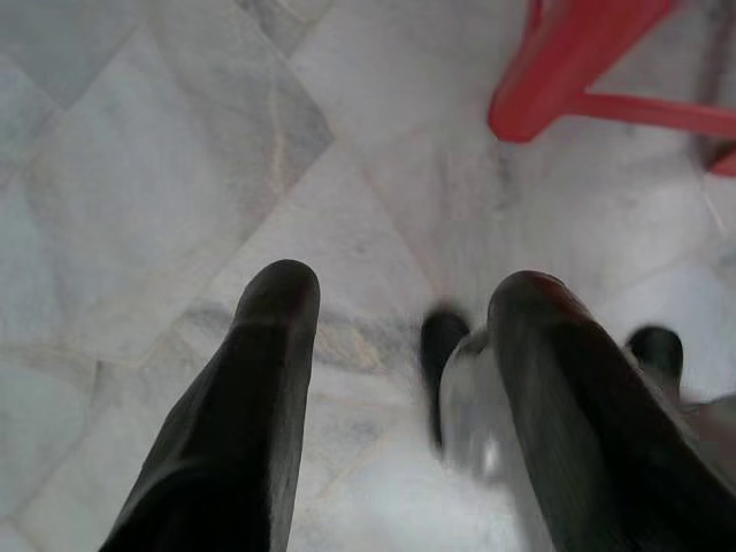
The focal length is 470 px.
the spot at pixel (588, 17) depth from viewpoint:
370 mm
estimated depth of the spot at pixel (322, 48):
641 mm
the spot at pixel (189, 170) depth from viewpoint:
663 mm
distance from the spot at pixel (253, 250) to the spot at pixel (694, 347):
607 mm
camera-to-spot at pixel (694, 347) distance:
607 mm
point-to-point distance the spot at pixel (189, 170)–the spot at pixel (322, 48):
254 mm
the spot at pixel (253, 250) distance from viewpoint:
655 mm
